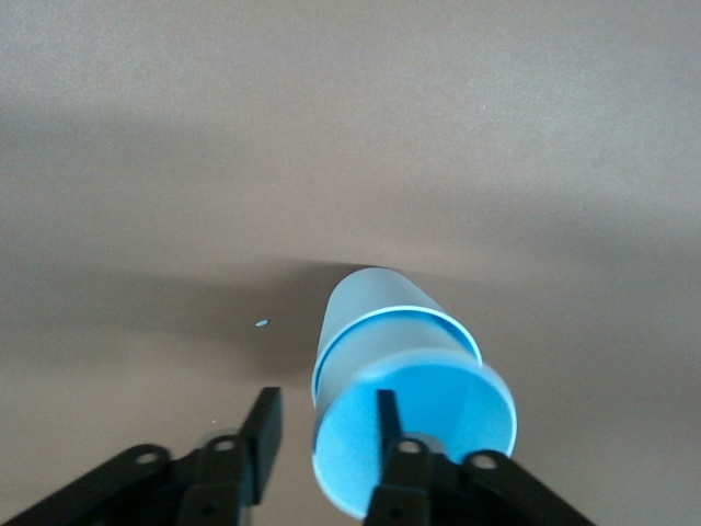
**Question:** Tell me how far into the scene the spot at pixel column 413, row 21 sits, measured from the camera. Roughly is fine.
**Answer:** ~214 mm

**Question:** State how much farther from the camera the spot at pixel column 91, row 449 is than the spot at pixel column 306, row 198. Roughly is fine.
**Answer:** ~39 mm

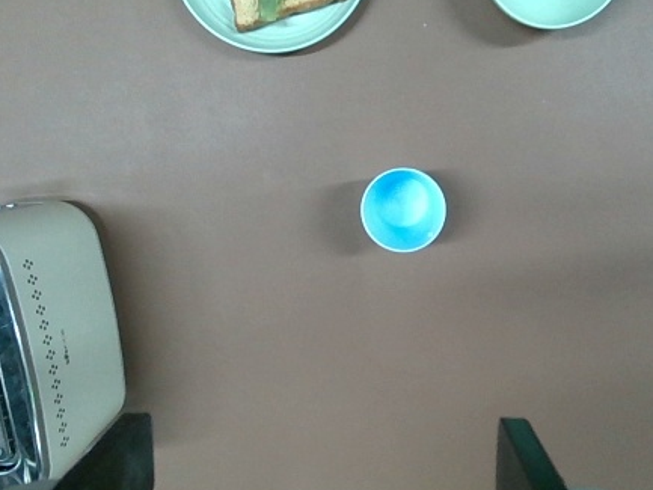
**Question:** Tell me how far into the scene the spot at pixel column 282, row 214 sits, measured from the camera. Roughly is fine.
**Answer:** ~624 mm

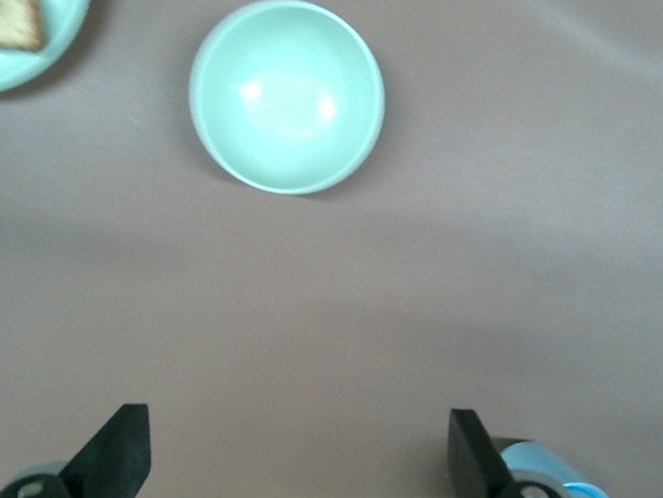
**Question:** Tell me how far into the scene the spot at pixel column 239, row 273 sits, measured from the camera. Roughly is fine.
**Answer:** ~436 mm

